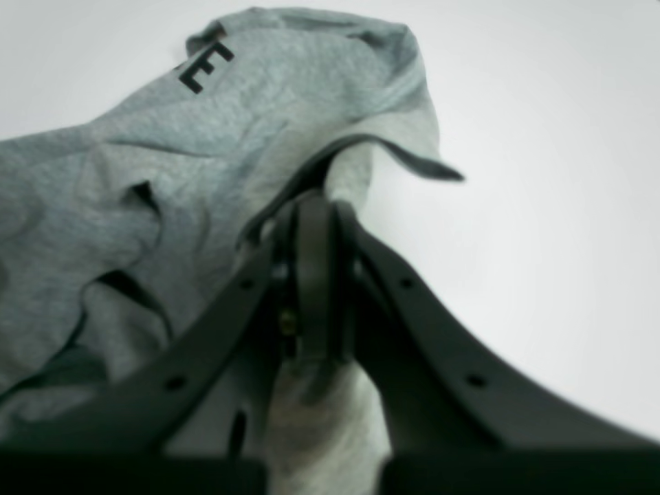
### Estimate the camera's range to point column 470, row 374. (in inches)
About 2.4 inches.

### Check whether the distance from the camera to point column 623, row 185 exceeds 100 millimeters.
Yes

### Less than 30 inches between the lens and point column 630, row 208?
Yes

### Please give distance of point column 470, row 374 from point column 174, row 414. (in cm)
approx 4.5 centimeters

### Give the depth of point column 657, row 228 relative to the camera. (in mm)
Roughly 306 millimeters from the viewpoint.

